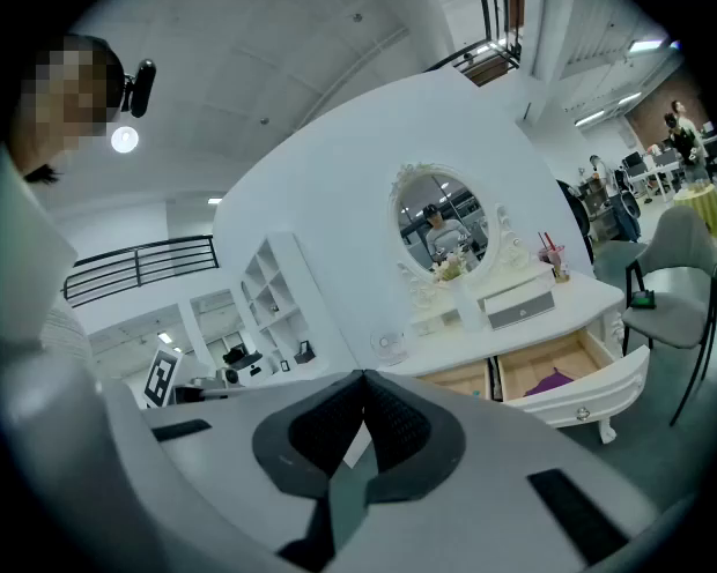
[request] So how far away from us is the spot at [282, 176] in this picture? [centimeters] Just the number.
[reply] 143.3
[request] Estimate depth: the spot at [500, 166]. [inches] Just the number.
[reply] 23.5
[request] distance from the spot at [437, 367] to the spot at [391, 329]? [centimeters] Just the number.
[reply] 25.8
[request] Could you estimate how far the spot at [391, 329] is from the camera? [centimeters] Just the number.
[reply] 75.8
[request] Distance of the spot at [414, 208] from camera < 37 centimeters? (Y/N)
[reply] N
